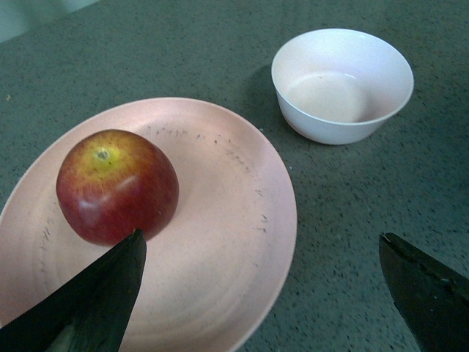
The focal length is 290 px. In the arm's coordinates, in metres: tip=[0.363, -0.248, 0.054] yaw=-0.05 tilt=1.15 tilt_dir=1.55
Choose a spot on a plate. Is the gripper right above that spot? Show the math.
Plate: at (217, 267)
Spot straight below the gripper: (255, 305)
Error right in the picture ≈ -0.027 m
Error up in the picture ≈ 0.031 m
Picture right, in the arm's axes = (cos(yaw), sin(yaw)) = (cos(-0.05), sin(-0.05)) = (0.999, -0.050)
Picture up, in the arm's axes = (-sin(yaw), cos(yaw)) = (0.050, 0.999)
Move = error right × picture right + error up × picture up = -0.027 × (0.999, -0.050) + 0.031 × (0.050, 0.999) = (-0.025, 0.032) m
New position = tip + move = (0.363, -0.248) + (-0.025, 0.032) = (0.338, -0.216) m
Length of the move = √((-0.025)² + 0.032²) = 0.041 m
Lined up (within 0.02 m)? 0.041 ≥ 0.02, so no
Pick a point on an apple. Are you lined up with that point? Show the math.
Apple: at (118, 185)
Spot straight below the gripper: (255, 305)
Error right in the picture ≈ -0.079 m
Error up in the picture ≈ 0.055 m
Picture right, in the arm's axes = (cos(yaw), sin(yaw)) = (cos(-0.05), sin(-0.05)) = (0.999, -0.050)
Picture up, in the arm's axes = (-sin(yaw), cos(yaw)) = (0.050, 0.999)
Move = error right × picture right + error up × picture up = -0.079 × (0.999, -0.050) + 0.055 × (0.050, 0.999) = (-0.076, 0.059) m
New position = tip + move = (0.363, -0.248) + (-0.076, 0.059) = (0.287, -0.189) m
Length of the move = √((-0.076)² + 0.059²) = 0.096 m
Lined up (within 0.02 m)? 0.096 ≥ 0.02, so no
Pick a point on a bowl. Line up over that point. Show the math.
Bowl: at (342, 81)
Spot straight below the gripper: (255, 305)
Error right in the picture ≈ 0.097 m
Error up in the picture ≈ 0.217 m
Picture right, in the arm's axes = (cos(yaw), sin(yaw)) = (cos(-0.05), sin(-0.05)) = (0.999, -0.050)
Picture up, in the arm's axes = (-sin(yaw), cos(yaw)) = (0.050, 0.999)
Move = error right × picture right + error up × picture up = 0.097 × (0.999, -0.050) + 0.217 × (0.050, 0.999) = (0.108, 0.212) m
New position = tip + move = (0.363, -0.248) + (0.108, 0.212) = (0.471, -0.036) m
Length of the move = √(0.108² + 0.212²) = 0.238 m
Lined up before moving (within 0.02 m)? 0.238 ≥ 0.02, so no
